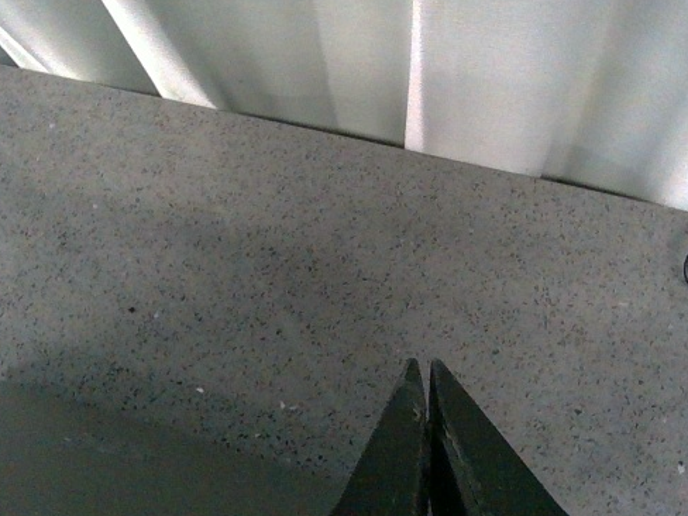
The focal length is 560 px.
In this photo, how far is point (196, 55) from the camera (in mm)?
387

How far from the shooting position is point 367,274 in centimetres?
34.3

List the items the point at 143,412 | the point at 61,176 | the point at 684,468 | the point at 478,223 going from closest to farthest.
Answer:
the point at 684,468, the point at 143,412, the point at 478,223, the point at 61,176

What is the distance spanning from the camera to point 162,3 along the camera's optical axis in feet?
1.131

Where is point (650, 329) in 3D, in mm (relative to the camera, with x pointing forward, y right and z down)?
(309, 173, 40)

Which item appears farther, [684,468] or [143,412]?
[143,412]

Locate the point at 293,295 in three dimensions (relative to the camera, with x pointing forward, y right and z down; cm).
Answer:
(34.2, -3.0, 2.3)

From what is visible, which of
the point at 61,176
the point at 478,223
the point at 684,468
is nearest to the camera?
the point at 684,468

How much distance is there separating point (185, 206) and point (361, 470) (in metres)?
0.333

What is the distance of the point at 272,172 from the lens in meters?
0.385

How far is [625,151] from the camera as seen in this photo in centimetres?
36.7

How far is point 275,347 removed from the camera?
0.329 meters

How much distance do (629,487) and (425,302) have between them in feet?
0.463

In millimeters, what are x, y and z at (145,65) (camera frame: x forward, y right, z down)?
(397, -140, -136)

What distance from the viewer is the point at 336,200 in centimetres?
36.9

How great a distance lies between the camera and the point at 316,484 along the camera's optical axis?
0.286 m

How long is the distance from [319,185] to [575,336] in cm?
18.5

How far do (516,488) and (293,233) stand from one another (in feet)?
0.989

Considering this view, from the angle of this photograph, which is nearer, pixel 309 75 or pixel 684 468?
pixel 684 468

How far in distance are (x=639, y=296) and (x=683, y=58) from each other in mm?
133

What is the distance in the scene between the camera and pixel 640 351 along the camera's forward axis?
30.5cm

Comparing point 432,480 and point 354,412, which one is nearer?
point 432,480

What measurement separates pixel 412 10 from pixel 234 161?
0.172m
